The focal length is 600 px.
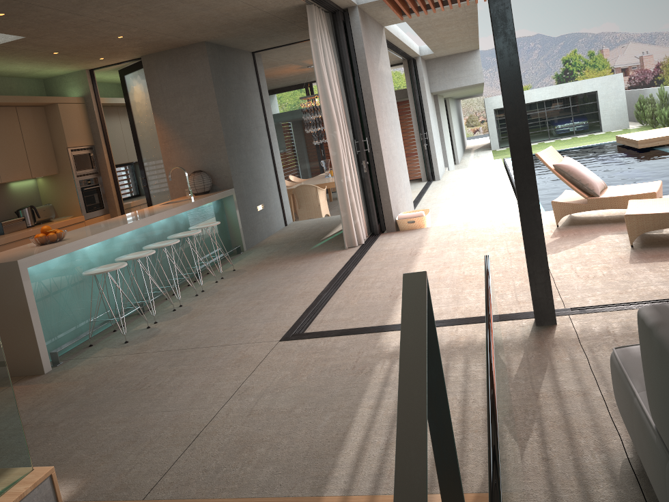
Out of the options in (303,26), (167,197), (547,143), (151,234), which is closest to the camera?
(151,234)

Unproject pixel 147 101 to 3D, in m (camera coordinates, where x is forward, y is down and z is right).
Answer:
(8.78, -2.21, -2.78)

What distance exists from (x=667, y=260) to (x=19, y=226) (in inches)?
288

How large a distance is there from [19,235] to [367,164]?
4.36m

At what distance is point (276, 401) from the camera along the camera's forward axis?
346 cm

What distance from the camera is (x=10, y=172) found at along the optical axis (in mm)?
7502

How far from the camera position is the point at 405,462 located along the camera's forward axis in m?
1.34

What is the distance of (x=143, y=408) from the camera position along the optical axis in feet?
12.2

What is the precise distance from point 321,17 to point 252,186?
2882mm

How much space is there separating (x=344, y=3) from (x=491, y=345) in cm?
690

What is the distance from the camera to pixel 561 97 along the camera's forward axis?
100ft

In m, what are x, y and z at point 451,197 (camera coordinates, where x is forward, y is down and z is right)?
(12.31, -1.09, 2.40)

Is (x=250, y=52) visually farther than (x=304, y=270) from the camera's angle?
Yes

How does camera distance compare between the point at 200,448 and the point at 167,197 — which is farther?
the point at 167,197

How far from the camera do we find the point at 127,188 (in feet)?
35.5

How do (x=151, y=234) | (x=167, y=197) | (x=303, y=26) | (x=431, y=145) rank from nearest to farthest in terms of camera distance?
1. (x=151, y=234)
2. (x=303, y=26)
3. (x=167, y=197)
4. (x=431, y=145)

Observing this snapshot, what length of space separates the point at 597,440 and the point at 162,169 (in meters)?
7.64

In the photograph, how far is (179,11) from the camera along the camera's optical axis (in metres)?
6.18

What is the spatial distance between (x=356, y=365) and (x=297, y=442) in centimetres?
89

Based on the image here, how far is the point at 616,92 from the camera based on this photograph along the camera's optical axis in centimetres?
2977

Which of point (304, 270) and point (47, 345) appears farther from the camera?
point (304, 270)

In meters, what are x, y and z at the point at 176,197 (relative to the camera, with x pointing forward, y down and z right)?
(8.67, -0.78, -2.28)

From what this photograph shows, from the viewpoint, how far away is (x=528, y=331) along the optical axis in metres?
3.78
